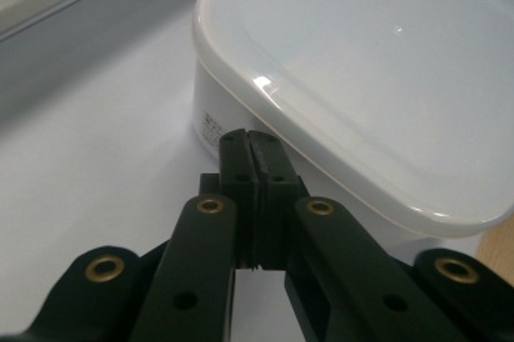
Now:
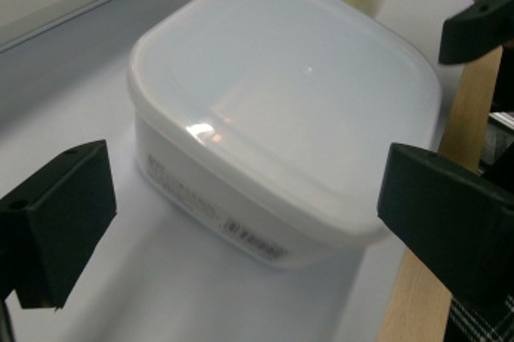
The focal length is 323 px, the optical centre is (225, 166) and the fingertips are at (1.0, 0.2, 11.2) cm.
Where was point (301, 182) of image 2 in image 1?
[379, 151]
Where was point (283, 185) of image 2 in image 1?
[358, 152]
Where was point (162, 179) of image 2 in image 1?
[216, 141]
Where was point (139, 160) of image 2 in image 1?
[195, 121]
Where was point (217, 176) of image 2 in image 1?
[278, 138]
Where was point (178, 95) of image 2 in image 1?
[244, 45]
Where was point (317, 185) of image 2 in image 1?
[398, 156]
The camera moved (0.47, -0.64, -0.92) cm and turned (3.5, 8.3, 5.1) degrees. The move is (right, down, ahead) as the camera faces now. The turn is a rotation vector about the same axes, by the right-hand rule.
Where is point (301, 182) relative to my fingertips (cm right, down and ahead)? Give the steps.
Match in image 1: (379, 151)
Lens distortion: small
Corrected for the turn = (379, 151) rotated by (-3.5, -8.3, -5.1) degrees = (324, 160)
Shift in x = 324 - 301 = 23 px
Pixels from centre = 324 - 225 = 99 px
Depth = (focal length · move right - pixels from centre · move ahead) / shift = (323 · 0.47 - 99 · (-0.92)) / 23 = (151.81 - (-91.08)) / 23 = 242.89 / 23 = 10.6 cm
Right of the camera = (x - centre x) · depth / focal length = (301 - 225) · 10.6 / 323 = 2.5 cm
Down from the camera = (y - centre y) · depth / focal length = (182 - 166) · 10.6 / 323 = 0.5 cm
From the fingertips = (right, down, depth) - fingertips = (2.5, 0.5, 10.6) - (1.0, 0.2, 11.2) = (1.5, 0.3, -0.6) cm
Would the fingertips close on that exact spot? yes
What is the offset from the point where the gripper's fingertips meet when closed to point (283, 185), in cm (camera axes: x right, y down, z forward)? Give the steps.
Match in image 1: (358, 152)
Lens distortion: small
Corrected for the turn = (358, 152) rotated by (-3.5, -8.3, -5.1) degrees = (305, 163)
Shift in x = 305 - 283 = 22 px
Pixels from centre = 305 - 225 = 80 px
Depth = (focal length · move right - pixels from centre · move ahead) / shift = (323 · 0.47 - 80 · (-0.92)) / 22 = (151.81 - (-73.6)) / 22 = 225.41 / 22 = 10.2 cm
Right of the camera = (x - centre x) · depth / focal length = (283 - 225) · 10.2 / 323 = 1.8 cm
Down from the camera = (y - centre y) · depth / focal length = (185 - 166) · 10.2 / 323 = 0.6 cm
From the fingertips = (right, down, depth) - fingertips = (1.8, 0.6, 10.2) - (1.0, 0.2, 11.2) = (0.8, 0.4, -1.0) cm
Would the fingertips close on that exact spot? yes
